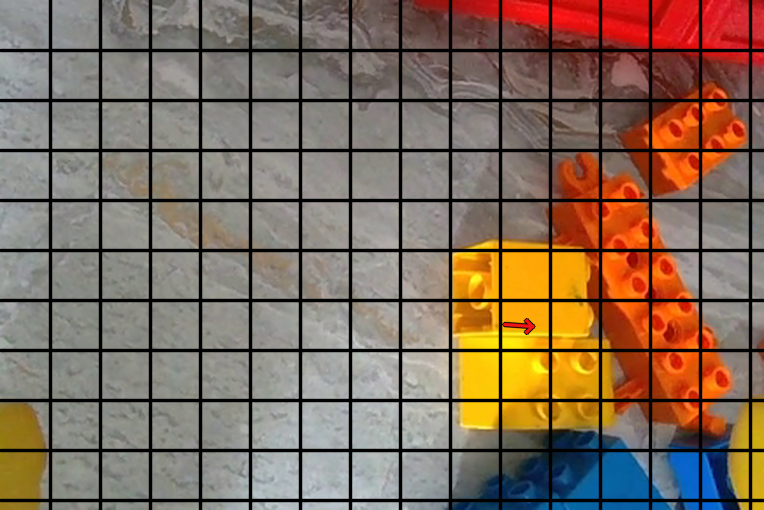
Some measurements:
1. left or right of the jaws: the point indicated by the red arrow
right
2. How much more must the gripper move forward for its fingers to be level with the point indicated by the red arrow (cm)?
about 12.2cm
